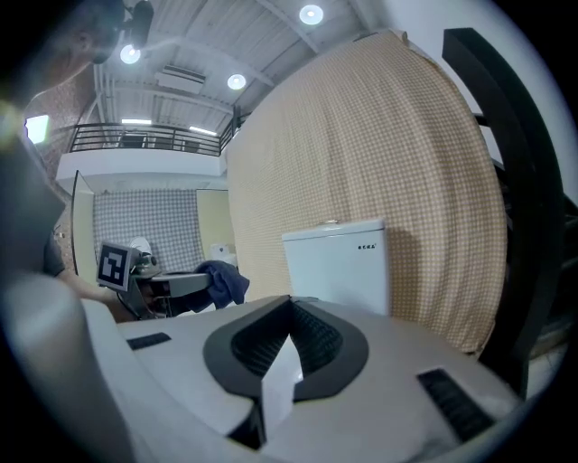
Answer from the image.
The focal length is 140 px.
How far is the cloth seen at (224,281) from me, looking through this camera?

About 209mm

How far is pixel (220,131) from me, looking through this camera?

About 3639mm

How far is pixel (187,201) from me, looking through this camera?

About 2262mm

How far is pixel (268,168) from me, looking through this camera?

About 849mm

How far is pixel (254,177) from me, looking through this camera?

About 973mm

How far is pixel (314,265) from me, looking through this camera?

About 426mm

